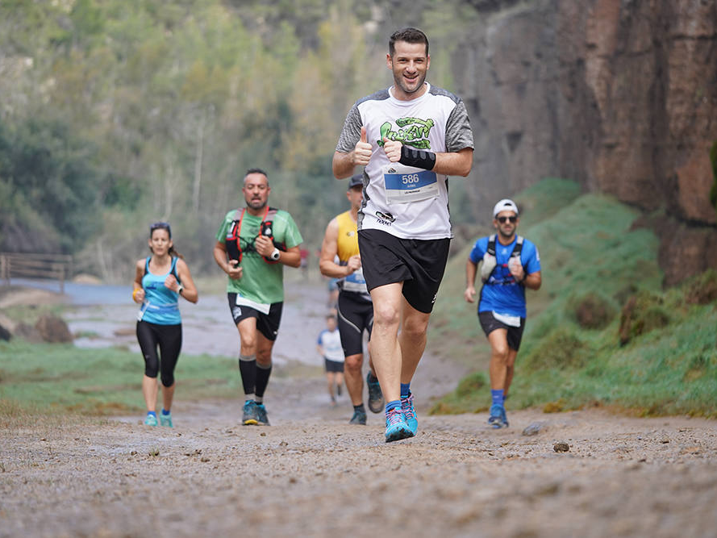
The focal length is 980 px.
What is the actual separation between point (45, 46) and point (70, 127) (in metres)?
4.94

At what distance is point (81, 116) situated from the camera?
35.7m

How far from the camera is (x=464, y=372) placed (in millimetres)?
18596

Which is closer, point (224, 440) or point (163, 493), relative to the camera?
point (163, 493)

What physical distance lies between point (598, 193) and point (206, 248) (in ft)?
77.1

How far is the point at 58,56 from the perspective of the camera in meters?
37.3

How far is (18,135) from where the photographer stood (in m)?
29.1

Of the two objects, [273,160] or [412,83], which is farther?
[273,160]

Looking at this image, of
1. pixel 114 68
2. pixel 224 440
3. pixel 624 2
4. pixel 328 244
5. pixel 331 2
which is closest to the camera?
pixel 224 440

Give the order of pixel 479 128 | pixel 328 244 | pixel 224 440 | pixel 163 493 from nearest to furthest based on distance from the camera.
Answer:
pixel 163 493, pixel 224 440, pixel 328 244, pixel 479 128

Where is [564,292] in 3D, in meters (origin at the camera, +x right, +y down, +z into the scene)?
(4.07, 0.46, 19.35)

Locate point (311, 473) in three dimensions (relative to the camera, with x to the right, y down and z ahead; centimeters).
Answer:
(-20, 90, 427)

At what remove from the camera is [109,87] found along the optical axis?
133 ft

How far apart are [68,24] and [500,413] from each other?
3511 cm

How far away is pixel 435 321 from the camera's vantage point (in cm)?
2381

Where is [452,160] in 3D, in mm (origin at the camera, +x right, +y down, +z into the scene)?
(573, -661, 5935)

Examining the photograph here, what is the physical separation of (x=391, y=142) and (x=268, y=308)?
3835 millimetres

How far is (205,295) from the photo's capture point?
28.7 metres

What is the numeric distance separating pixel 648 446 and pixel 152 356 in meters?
5.14

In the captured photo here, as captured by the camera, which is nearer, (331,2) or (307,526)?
(307,526)

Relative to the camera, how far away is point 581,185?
80.7 ft

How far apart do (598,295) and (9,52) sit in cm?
2373

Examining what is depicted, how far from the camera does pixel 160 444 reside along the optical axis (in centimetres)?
714
